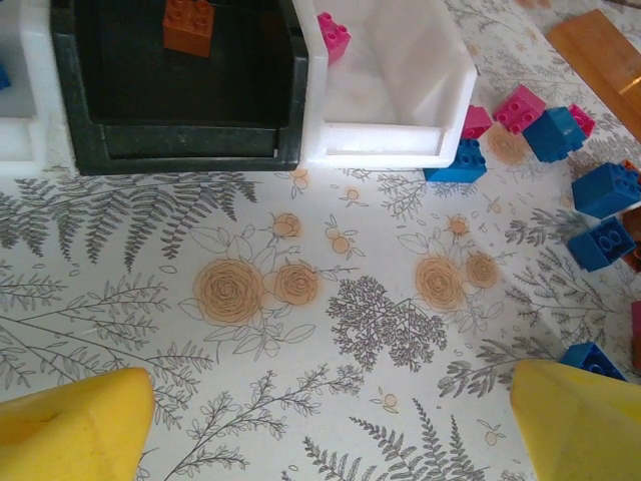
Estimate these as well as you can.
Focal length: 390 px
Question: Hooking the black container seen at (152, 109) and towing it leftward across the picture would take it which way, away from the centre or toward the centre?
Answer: Away from the centre.

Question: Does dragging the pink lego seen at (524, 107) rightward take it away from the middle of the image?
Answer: Yes.

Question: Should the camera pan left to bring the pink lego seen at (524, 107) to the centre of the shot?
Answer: No.

